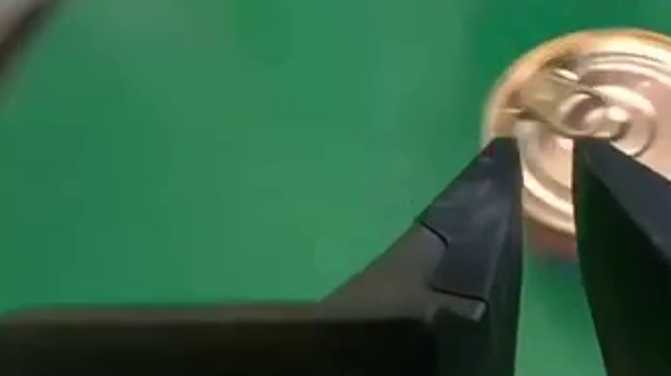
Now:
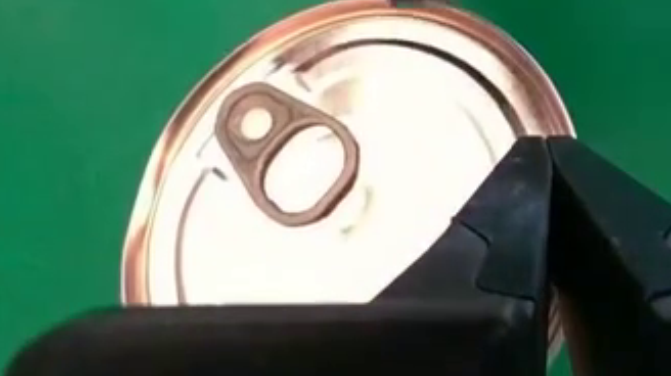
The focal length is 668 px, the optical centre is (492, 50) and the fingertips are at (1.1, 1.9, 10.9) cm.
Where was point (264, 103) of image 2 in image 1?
[547, 83]
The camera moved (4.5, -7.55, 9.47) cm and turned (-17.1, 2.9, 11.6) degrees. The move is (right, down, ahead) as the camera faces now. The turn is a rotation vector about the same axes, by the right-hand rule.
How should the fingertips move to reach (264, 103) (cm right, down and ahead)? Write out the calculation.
Same point in image 1: (547, 83)
Lens distortion: small
With the camera's turn undone = (547, 83) rotated by (17.1, -2.9, -11.6) degrees = (499, -127)
Parallax in x = 499 - 264 = 235 px
Pixels from centre = 499 - 492 = 7 px
Depth = (focal length * move right - pixels from centre * move ahead) / parallax = (668 * 4.5 - 7 * 9.47) / 235 = (3006 - 66.29) / 235 = 2939.71 / 235 = 12.5 cm
Right of the camera = (x - centre x) * depth / focal length = (264 - 492) * 12.5 / 668 = -4.3 cm
Down from the camera = (y - centre y) * depth / focal length = (103 - 50) * 12.5 / 668 = 1.0 cm
Offset = (right, down, depth) - fingertips = (-4.3, 1.0, 12.5) - (1.1, 1.9, 10.9) = (-5.4, -0.9, 1.6) cm
Is that point where the fingertips would close? no
